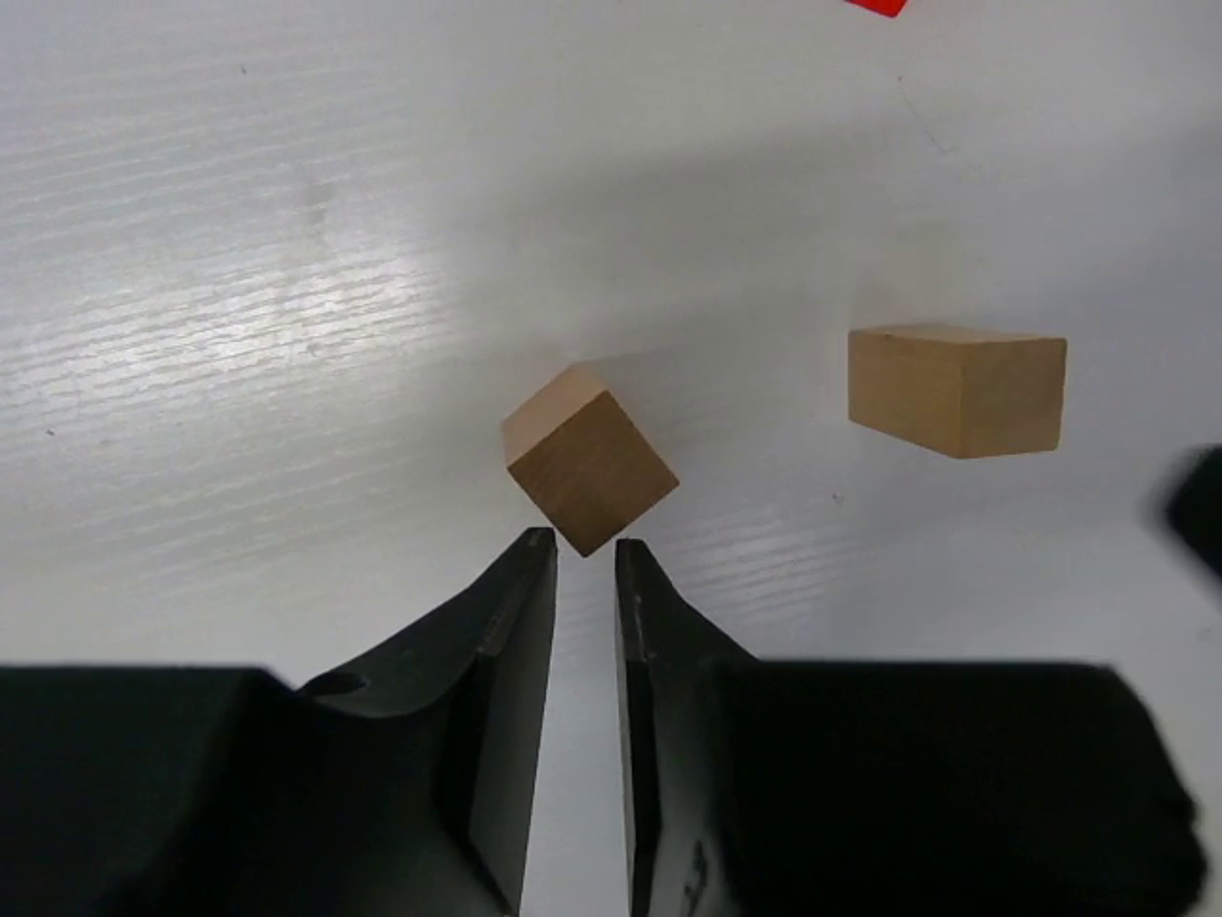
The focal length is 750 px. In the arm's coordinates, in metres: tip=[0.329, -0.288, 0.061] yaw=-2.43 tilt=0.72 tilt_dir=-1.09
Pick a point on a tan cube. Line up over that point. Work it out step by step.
Tan cube: pixel (965, 392)
Spot straight below the gripper: (580, 549)
Gap right in the image: about 0.079 m
Gap up in the image: about 0.031 m
Image right, in the arm's axes = (cos(yaw), sin(yaw)) = (cos(-2.43), sin(-2.43)) = (-0.757, -0.653)
Image up, in the arm's axes = (-sin(yaw), cos(yaw)) = (0.653, -0.757)
Move = gap right * image right + gap up * image up = 0.079 * (-0.757, -0.653) + 0.031 * (0.653, -0.757) = (-0.040, -0.075) m
Target = tip + move = (0.329, -0.288) + (-0.040, -0.075) = (0.289, -0.363) m
Distance to move = sqrt((-0.040)^2 + (-0.075)^2) = 0.085 m
Lined up to begin with (within 0.02 m)? 0.085 >= 0.02, so no
